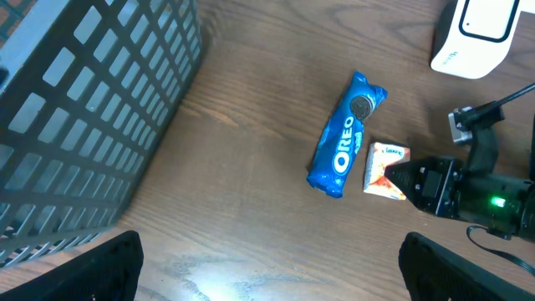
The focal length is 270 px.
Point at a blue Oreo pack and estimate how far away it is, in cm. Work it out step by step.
Pixel: (340, 141)
Endpoints: (326, 126), (361, 141)
Size in pixels = √((361 - 326)² + (141 - 126)²) = 38 px
True size ≈ 5.7 cm
Distance = focal length · true size / size in pixels = 270 · 5.7 / 38 = 40.5 cm
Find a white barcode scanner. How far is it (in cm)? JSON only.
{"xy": [474, 33], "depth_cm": 39.2}
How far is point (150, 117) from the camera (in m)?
0.338
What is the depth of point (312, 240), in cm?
37.9
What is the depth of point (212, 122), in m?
0.426
